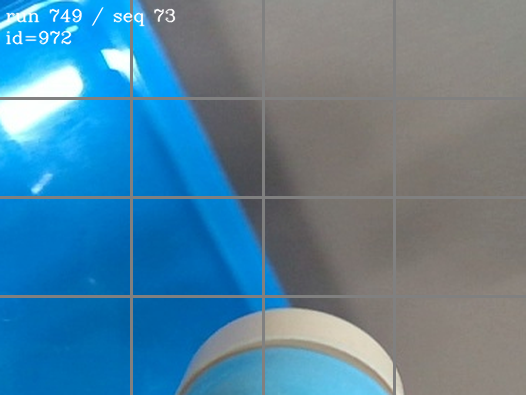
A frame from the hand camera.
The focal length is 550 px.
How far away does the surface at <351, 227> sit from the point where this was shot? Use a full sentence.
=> The distance from the camera to the surface at <351, 227> comes out to 9.6 in.
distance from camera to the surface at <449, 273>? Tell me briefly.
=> The depth at the surface at <449, 273> is 9.7 in.
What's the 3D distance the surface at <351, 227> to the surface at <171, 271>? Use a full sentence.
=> The estimated distance from the surface at <171, 271> to the surface at <351, 227> is 3.3 in.
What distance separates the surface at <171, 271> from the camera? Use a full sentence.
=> The camera is separated from the surface at <171, 271> by 10.2 in.
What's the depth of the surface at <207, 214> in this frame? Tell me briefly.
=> The surface at <207, 214> sits 8.4 in from the camera.
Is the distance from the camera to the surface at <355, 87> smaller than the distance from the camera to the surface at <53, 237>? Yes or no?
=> Yes
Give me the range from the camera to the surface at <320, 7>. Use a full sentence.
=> The camera sees the surface at <320, 7> at a depth of 8.6 in.
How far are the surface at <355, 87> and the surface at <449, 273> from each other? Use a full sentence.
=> The segment joining the surface at <355, 87> and the surface at <449, 273> has a length of 3.7 in.
